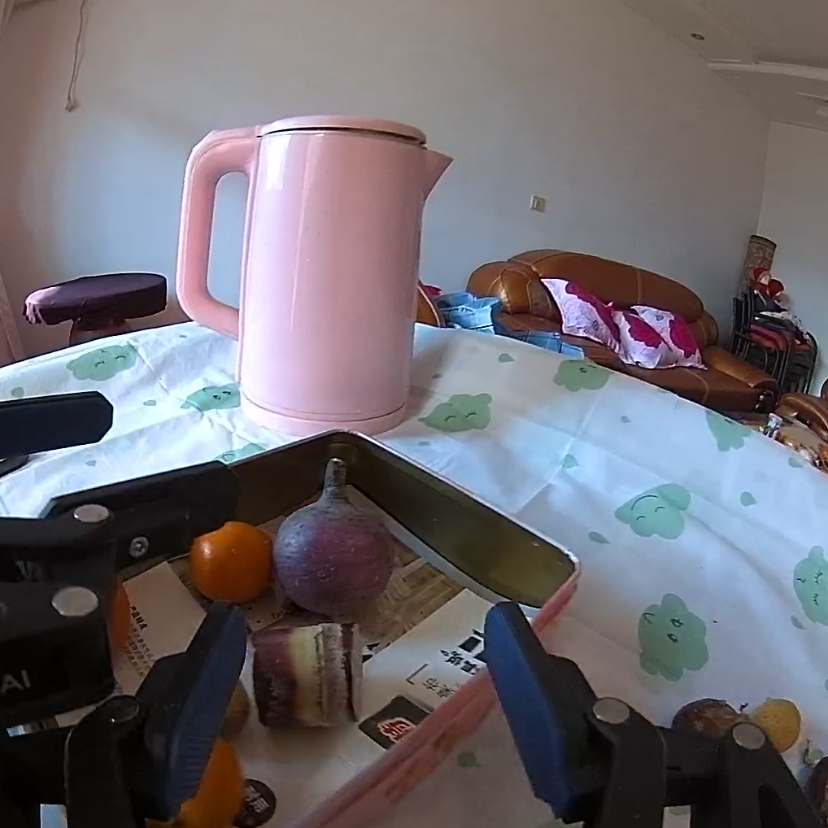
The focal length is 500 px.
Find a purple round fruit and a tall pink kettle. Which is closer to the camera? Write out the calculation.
Purple round fruit: at (333, 552), depth ≈ 18.7 cm
Tall pink kettle: at (329, 280), depth ≈ 31.4 cm
Comparison: 18.7 < 31.4
Closer: purple round fruit
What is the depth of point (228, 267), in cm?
218.7
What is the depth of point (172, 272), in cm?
210.6
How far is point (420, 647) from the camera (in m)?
0.200
